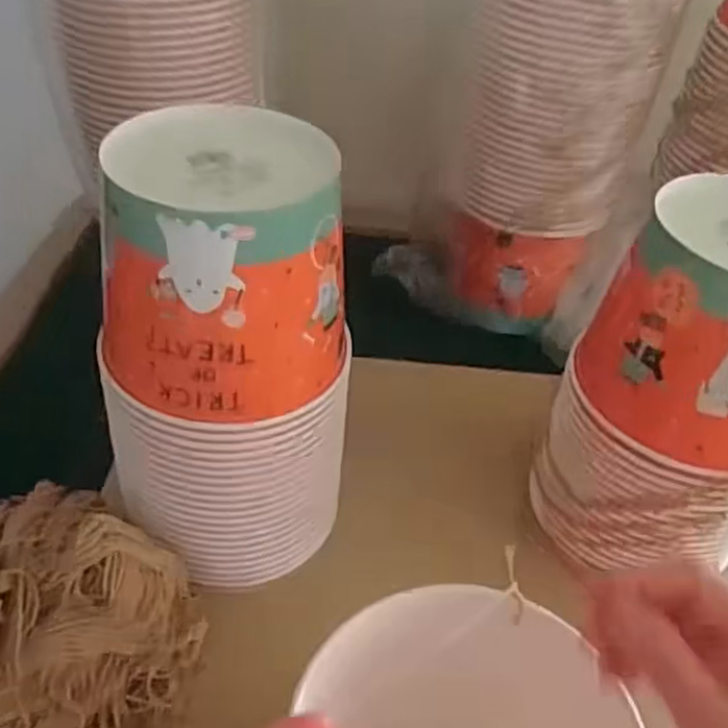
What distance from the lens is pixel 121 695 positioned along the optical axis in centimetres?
45.5

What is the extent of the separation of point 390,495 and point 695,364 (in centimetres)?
29.8

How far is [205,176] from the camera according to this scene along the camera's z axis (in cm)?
41.9

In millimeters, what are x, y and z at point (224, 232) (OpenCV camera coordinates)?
(-69, -65, 377)

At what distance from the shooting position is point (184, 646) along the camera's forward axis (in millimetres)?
489

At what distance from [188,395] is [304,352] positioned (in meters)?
0.07

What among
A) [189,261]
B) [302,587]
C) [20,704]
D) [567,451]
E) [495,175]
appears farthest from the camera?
[495,175]

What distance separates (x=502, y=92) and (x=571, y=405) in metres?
0.28

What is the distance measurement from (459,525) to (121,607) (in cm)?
32.3

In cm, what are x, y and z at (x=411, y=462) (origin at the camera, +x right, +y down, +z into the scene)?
(4.2, 8.7, 67.1)

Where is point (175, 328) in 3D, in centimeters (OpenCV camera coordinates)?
(-10.1, -1.9, 41.0)

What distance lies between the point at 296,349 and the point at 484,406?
0.958 ft

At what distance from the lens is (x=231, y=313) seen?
1.319 feet

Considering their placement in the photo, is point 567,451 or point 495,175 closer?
point 567,451

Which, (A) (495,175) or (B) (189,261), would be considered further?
(A) (495,175)

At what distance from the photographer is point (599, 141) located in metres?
0.66

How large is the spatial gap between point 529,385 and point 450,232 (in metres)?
0.18

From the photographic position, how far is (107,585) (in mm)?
467

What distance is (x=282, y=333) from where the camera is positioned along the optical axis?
1.383ft

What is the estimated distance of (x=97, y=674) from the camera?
0.45 m

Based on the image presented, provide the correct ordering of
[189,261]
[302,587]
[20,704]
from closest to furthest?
[189,261] < [20,704] < [302,587]

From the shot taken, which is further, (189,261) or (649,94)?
(649,94)

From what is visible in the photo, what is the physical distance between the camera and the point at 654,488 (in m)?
0.51
